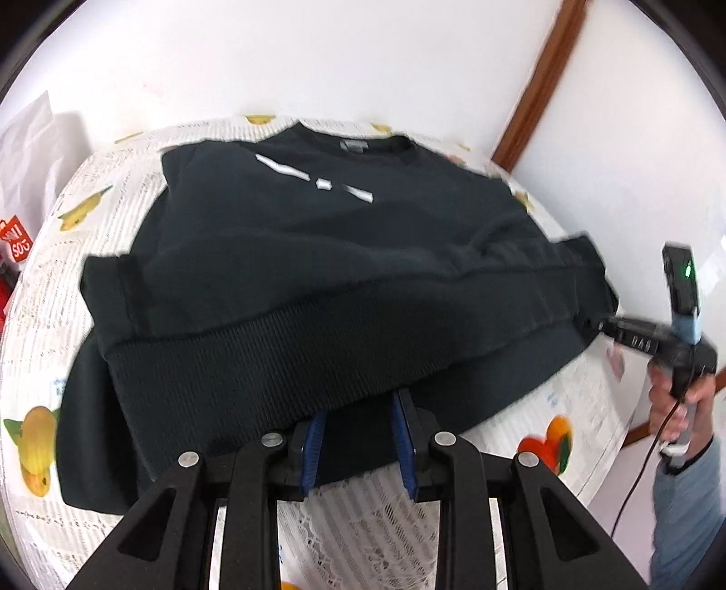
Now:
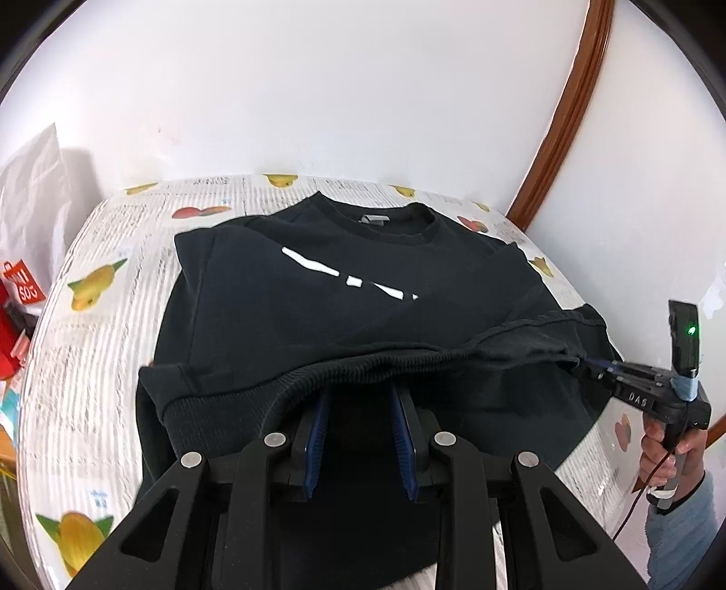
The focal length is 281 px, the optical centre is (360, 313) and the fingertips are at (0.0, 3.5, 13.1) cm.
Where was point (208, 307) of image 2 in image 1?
[184, 202]
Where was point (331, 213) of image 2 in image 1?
[310, 138]
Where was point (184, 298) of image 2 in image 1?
[163, 201]
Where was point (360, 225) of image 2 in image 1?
[339, 149]
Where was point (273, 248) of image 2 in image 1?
[249, 156]
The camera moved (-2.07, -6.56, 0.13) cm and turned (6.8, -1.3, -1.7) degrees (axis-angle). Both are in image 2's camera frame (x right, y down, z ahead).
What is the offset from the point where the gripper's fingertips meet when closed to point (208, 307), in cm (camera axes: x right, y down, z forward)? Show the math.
Same point in image 1: (184, 202)
Lens distortion: too large to triangulate
Estimated depth ≈ 18.3 cm
Right of the camera ≈ -11.1 cm
Down from the camera ≈ -0.4 cm
From the fingertips = (right, down, depth) - fingertips = (-11.1, -0.4, 18.3) - (0.0, 3.5, 13.1) = (-11.1, -3.9, 5.2) cm
Between the fingers? no
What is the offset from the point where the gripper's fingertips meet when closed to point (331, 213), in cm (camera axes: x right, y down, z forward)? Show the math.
Same point in image 1: (310, 138)
Lens distortion: too large to triangulate
Estimated depth ≈ 31.4 cm
Right of the camera ≈ -3.3 cm
Down from the camera ≈ -11.9 cm
From the fingertips = (right, down, depth) - fingertips = (-3.3, -11.9, 31.4) - (0.0, 3.5, 13.1) = (-3.3, -15.4, 18.3) cm
Between the fingers? no
